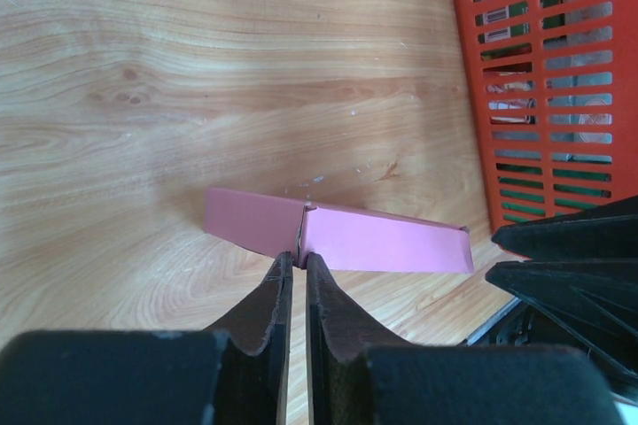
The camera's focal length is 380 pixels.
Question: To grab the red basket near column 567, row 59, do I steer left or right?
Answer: right

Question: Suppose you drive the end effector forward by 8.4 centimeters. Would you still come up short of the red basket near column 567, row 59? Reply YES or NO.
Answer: YES

